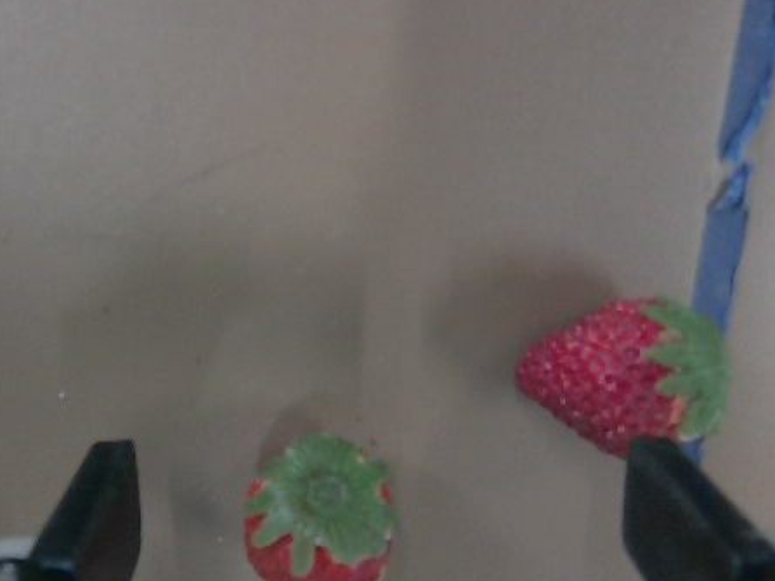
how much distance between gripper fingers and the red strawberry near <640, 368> I estimate 52 millimeters.
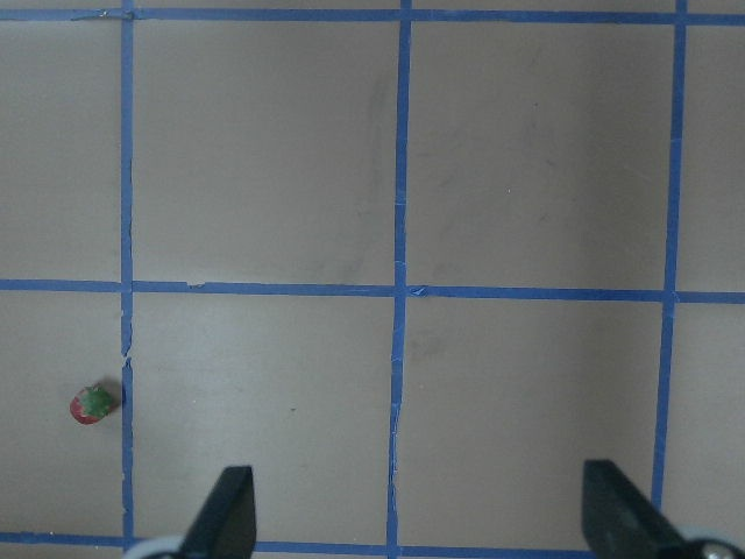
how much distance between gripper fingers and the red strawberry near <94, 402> I estimate 396 millimeters.
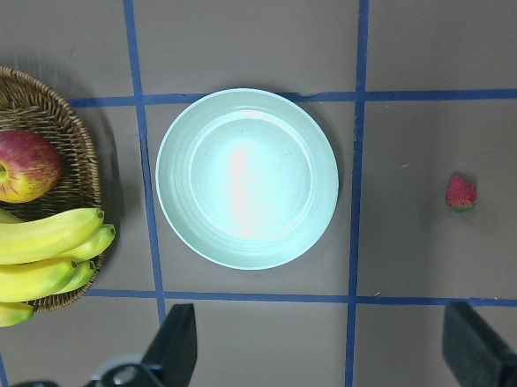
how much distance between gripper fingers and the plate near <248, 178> I estimate 314 millimeters.
